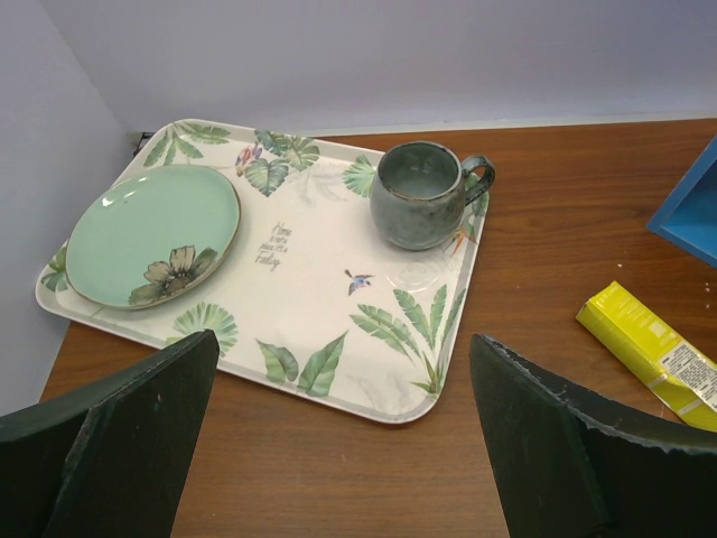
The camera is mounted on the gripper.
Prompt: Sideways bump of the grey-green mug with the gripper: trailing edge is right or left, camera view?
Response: Left.

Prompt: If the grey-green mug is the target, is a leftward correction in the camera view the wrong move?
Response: Yes.

